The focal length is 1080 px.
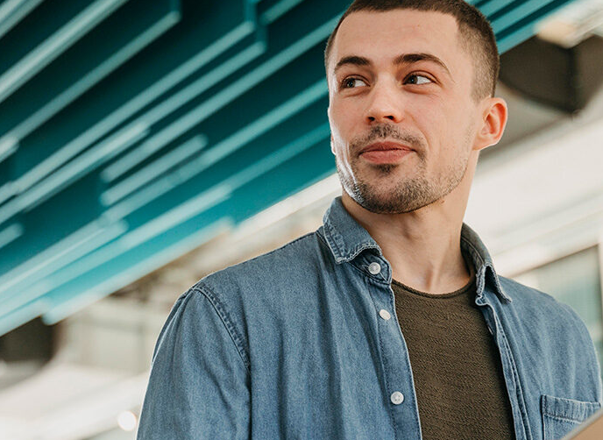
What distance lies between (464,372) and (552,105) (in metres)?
2.60

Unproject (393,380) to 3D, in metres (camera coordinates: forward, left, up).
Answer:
(1.30, -0.11, -0.19)

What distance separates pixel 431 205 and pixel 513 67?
8.04 feet

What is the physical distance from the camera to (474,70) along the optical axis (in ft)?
5.25

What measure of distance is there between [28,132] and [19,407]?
4604 mm

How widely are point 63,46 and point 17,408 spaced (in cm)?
524

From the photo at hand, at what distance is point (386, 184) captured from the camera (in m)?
1.42

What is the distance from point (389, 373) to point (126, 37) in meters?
2.30

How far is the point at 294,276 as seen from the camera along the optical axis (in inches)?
55.2

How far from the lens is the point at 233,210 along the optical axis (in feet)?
14.6

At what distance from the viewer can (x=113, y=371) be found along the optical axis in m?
7.27

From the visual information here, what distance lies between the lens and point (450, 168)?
1486 mm

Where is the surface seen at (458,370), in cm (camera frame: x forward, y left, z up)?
(137, -20, -19)

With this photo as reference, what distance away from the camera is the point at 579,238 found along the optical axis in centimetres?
470

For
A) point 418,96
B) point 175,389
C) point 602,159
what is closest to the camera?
point 175,389

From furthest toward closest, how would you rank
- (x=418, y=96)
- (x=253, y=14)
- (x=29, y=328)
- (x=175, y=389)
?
(x=29, y=328) > (x=253, y=14) > (x=418, y=96) > (x=175, y=389)

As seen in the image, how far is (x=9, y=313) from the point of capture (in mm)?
5469

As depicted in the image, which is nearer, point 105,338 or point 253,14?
point 253,14

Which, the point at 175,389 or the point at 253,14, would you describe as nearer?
the point at 175,389

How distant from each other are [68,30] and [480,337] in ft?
7.31

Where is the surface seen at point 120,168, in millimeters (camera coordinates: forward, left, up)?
(4178, 702, 199)

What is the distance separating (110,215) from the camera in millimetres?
4460

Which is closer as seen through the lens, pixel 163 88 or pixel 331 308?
pixel 331 308
